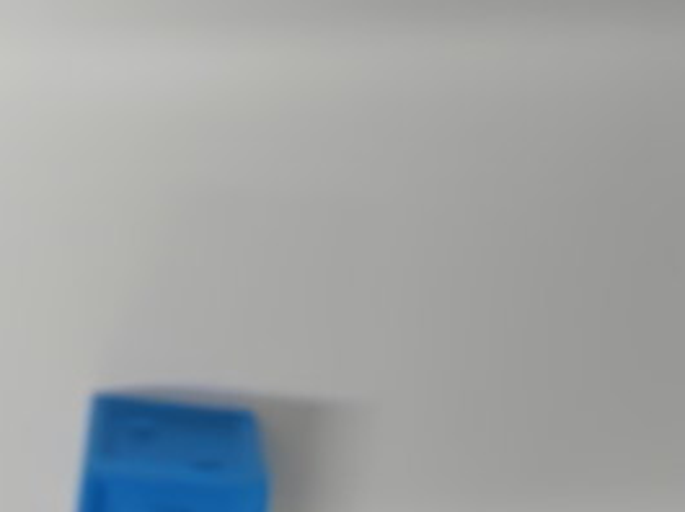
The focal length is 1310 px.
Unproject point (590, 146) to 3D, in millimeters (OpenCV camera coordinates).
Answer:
(73, -33, 405)

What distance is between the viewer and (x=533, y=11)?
1.287 ft

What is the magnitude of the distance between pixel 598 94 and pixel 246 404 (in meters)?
0.14

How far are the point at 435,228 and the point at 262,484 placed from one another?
97mm

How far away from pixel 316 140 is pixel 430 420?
0.10 meters

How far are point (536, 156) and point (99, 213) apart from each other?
0.13 meters

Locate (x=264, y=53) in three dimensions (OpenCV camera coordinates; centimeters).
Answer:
(-2.3, -6.0, 38.6)

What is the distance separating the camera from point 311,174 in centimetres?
39.7

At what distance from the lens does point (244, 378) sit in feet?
1.35

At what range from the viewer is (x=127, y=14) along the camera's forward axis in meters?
0.38

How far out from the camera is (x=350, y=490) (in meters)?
0.42

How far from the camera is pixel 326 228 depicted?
40.2 centimetres

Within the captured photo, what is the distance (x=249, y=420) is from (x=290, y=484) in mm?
29

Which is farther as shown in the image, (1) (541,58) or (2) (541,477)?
(2) (541,477)

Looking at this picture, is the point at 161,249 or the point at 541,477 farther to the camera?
the point at 541,477

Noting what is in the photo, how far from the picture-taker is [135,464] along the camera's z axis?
0.36 meters

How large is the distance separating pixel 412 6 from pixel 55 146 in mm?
113

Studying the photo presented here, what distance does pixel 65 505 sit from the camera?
415mm

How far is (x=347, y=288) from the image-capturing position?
40.7 centimetres

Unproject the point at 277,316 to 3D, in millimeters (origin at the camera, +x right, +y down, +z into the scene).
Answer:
(-20, 19, 407)
